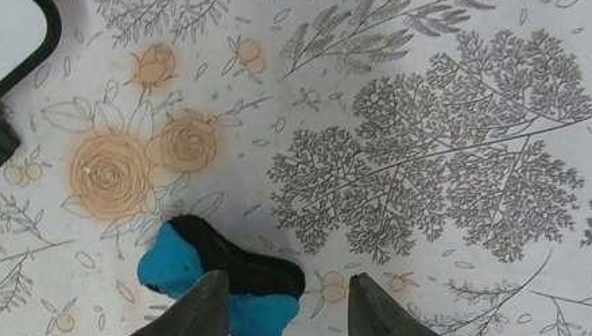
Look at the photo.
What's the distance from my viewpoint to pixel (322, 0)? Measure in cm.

That's 27.5 centimeters.

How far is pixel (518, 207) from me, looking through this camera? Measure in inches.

Estimated at 10.7 inches.

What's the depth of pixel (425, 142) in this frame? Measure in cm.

Maybe 27.4 centimeters.

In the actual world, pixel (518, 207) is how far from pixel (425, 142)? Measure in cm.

About 5.3 centimeters apart.

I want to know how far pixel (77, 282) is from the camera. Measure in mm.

Depth: 281 millimeters.

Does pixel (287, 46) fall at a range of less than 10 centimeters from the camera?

No.

